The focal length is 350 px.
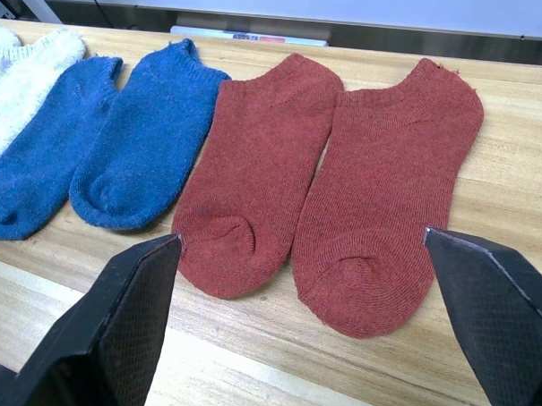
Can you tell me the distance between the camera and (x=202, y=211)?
229 millimetres

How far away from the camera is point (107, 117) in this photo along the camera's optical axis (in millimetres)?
278

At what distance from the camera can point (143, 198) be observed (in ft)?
0.793

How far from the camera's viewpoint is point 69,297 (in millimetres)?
232

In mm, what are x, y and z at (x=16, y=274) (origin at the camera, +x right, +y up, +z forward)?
(-181, -51, 248)

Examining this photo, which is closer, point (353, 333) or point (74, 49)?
point (353, 333)

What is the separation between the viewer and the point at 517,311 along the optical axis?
0.065 metres

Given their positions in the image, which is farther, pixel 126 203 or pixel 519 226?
pixel 126 203

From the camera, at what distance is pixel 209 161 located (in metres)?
0.248

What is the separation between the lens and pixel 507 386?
0.068 meters

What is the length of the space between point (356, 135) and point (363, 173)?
0.031 metres

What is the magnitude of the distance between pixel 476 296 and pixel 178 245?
0.080m

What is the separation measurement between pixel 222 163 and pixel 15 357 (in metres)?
0.181

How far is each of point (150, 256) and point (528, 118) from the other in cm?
25.1

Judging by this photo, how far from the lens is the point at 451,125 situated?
0.763ft

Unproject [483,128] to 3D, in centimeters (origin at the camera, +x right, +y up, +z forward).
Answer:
(14.0, 4.9, 22.8)

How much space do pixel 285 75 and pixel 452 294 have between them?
0.230m

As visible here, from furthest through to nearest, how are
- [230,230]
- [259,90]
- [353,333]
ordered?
[259,90], [230,230], [353,333]

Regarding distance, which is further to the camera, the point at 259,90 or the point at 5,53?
the point at 5,53

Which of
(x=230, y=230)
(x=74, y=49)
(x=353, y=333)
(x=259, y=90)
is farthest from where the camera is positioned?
(x=74, y=49)

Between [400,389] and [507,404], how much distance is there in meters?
0.118

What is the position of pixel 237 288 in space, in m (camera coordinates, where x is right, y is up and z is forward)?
(-0.019, -0.049, 0.201)

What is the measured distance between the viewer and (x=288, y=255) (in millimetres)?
212
